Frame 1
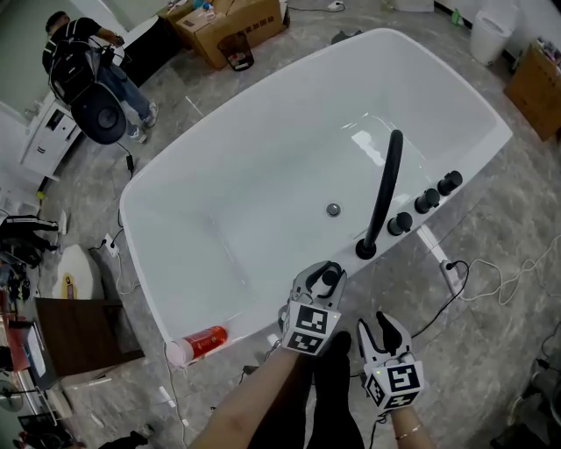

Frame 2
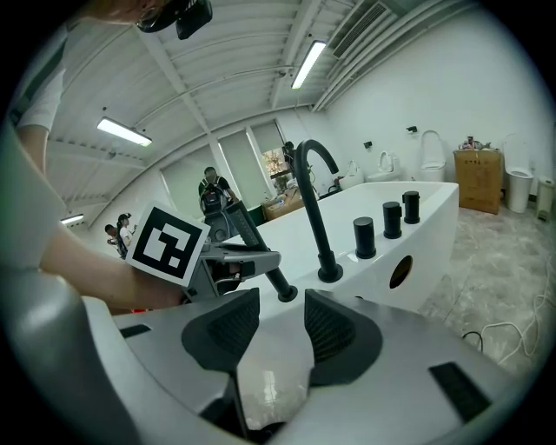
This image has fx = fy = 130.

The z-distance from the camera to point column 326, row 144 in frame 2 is 4.68 meters.
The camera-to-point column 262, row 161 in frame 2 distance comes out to 4.63 meters.
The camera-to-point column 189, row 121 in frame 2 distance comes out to 3.02 meters.
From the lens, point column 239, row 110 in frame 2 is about 3.63 meters away.
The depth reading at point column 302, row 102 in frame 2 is 3.95 meters.
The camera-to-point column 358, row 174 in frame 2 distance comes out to 3.99 meters.
